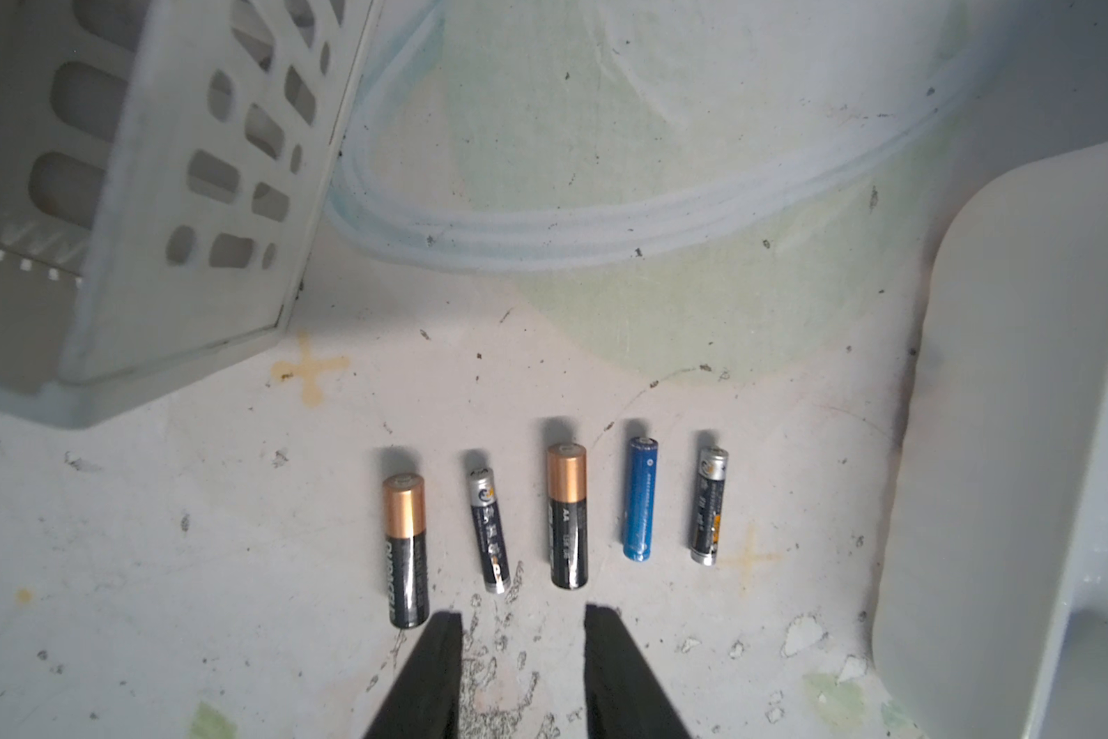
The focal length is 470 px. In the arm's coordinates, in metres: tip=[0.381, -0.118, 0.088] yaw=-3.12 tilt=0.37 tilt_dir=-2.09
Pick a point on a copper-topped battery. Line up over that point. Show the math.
Copper-topped battery: at (567, 458)
Spot straight below the gripper: (486, 459)
Gap right in the picture ≈ 0.027 m
Gap up in the picture ≈ 0.001 m
Picture right, in the arm's axes = (cos(yaw), sin(yaw)) = (cos(-3.12), sin(-3.12)) = (-1.000, -0.022)
Picture up, in the arm's axes = (-sin(yaw), cos(yaw)) = (0.022, -1.000)
Move = gap right * picture right + gap up * picture up = 0.027 * (-1.000, -0.022) + 0.001 * (0.022, -1.000) = (-0.027, -0.002) m
New position = tip + move = (0.381, -0.118) + (-0.027, -0.002) = (0.354, -0.120) m
Length of the move = sqrt((-0.027)^2 + (-0.002)^2) = 0.027 m
Lined up already (within 0.02 m)? 0.027 >= 0.02, so no
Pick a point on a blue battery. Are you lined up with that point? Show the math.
Blue battery: at (642, 447)
Spot straight below the gripper: (486, 459)
Gap right in the picture ≈ 0.056 m
Gap up in the picture ≈ 0.003 m
Picture right, in the arm's axes = (cos(yaw), sin(yaw)) = (cos(-3.12), sin(-3.12)) = (-1.000, -0.022)
Picture up, in the arm's axes = (-sin(yaw), cos(yaw)) = (0.022, -1.000)
Move = gap right * picture right + gap up * picture up = 0.056 * (-1.000, -0.022) + 0.003 * (0.022, -1.000) = (-0.056, -0.004) m
New position = tip + move = (0.381, -0.118) + (-0.056, -0.004) = (0.325, -0.122) m
Length of the move = sqrt((-0.056)^2 + (-0.004)^2) = 0.056 m
Lined up (within 0.02 m)? 0.056 >= 0.02, so no
